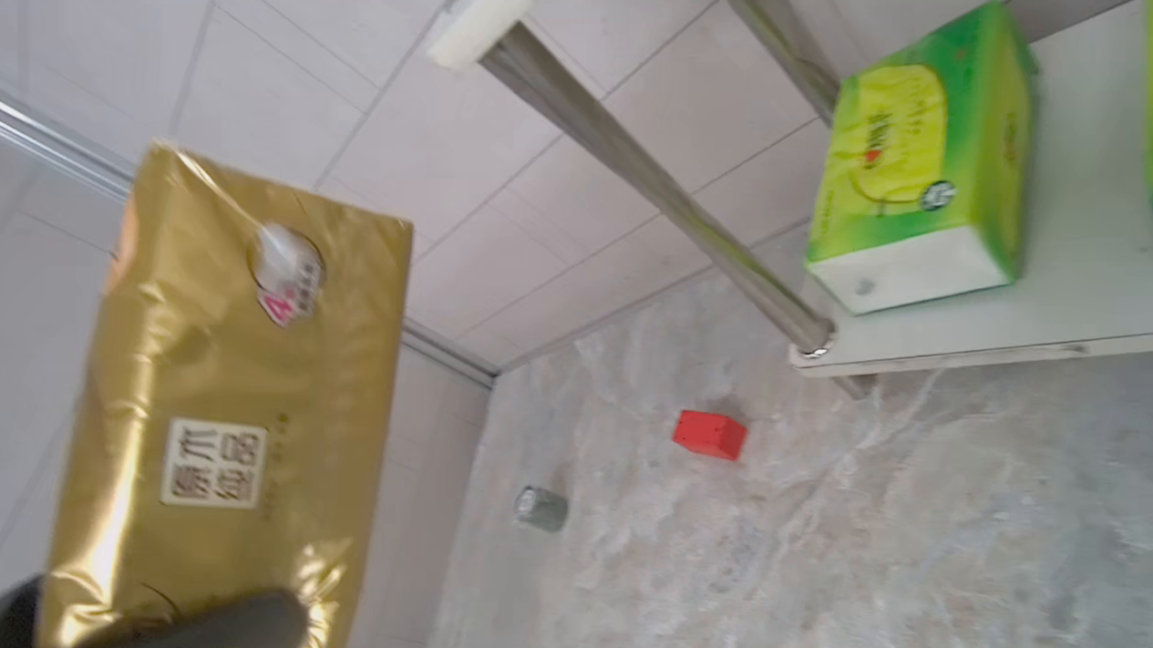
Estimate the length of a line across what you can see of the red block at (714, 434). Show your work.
Physical size ~ 6.3 cm
Endpoints: (675, 426), (745, 442)
Size in pixels = sqrt((745 - 675)**2 + (442 - 426)**2) = 72 px
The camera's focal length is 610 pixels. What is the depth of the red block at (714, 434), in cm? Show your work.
Depth = focal length * physical size / size in pixels = 610 * 6.3 / 72 = 53.4 cm
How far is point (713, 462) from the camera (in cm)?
54.1
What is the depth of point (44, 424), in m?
0.670
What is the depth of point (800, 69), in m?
0.427
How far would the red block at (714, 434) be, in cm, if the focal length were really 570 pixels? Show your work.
Depth = focal length * physical size / size in pixels = 570 * 6.3 / 72 = 49.9 cm
